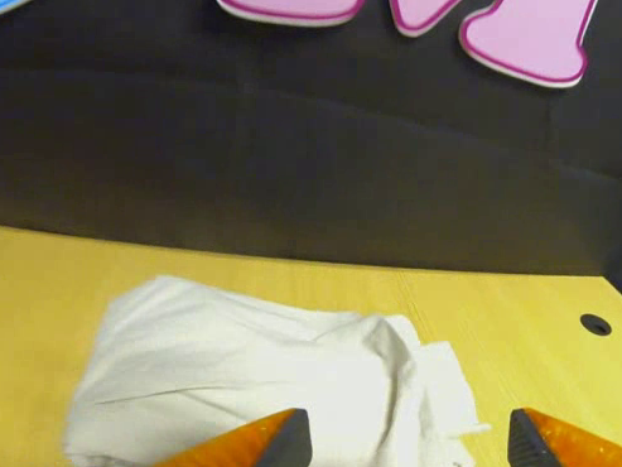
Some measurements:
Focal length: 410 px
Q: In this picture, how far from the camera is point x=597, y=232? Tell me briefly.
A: In camera coordinates, point x=597, y=232 has a depth of 18.9 in.
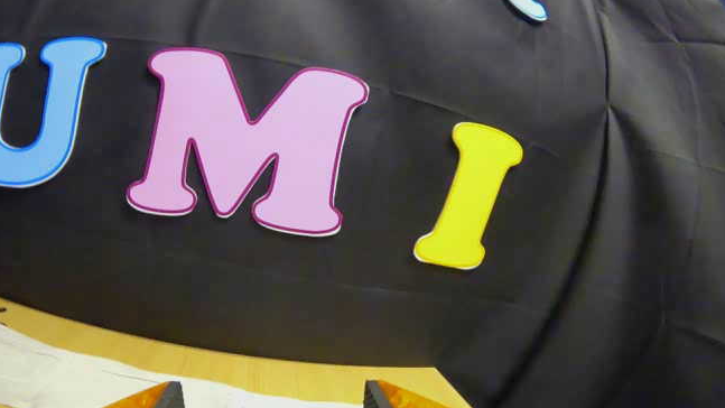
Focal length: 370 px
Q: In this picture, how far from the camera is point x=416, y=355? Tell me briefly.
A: In camera coordinates, point x=416, y=355 has a depth of 28.9 in.
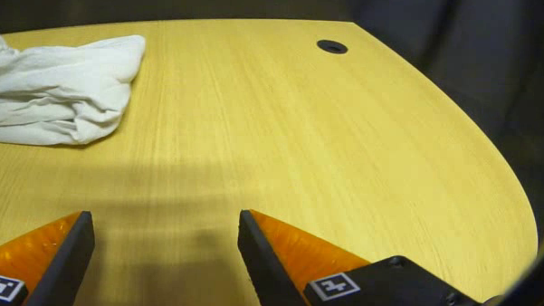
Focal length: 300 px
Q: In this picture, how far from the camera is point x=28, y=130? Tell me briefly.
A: In camera coordinates, point x=28, y=130 has a depth of 8.1 in.
